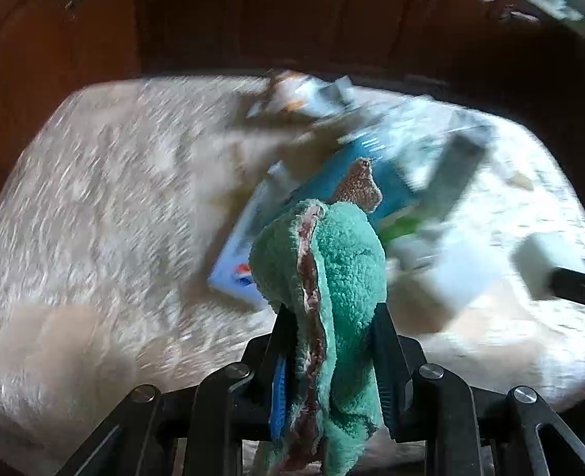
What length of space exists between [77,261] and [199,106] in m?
0.24

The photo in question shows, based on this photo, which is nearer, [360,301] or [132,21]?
[360,301]

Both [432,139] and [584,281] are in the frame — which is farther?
[432,139]

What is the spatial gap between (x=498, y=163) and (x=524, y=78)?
60.17 inches

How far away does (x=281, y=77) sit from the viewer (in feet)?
1.15

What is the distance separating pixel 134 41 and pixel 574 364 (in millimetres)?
1576

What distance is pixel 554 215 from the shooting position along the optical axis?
335mm

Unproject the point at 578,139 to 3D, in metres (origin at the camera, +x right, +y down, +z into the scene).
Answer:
(1.349, -0.490, 0.995)

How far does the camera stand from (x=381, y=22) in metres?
1.08

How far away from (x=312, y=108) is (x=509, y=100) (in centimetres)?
173.7

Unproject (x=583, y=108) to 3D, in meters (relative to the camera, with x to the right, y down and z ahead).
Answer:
(1.350, -0.635, 0.921)

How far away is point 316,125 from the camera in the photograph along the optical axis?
0.34m

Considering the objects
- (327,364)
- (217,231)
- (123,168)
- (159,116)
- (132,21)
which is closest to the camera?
(327,364)

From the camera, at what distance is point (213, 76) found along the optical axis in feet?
4.15

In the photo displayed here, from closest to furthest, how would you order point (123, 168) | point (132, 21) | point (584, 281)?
1. point (584, 281)
2. point (123, 168)
3. point (132, 21)

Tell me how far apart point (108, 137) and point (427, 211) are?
0.37 meters

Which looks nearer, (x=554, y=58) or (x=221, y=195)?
(x=221, y=195)

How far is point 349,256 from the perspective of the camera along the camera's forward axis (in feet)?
0.37

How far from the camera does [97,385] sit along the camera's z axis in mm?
185

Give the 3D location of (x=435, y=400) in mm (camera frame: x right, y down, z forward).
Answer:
(33, 40, 64)

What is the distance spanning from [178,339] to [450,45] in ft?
5.17

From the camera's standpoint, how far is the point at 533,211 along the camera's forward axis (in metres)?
0.34

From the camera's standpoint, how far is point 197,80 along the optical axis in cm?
39.8
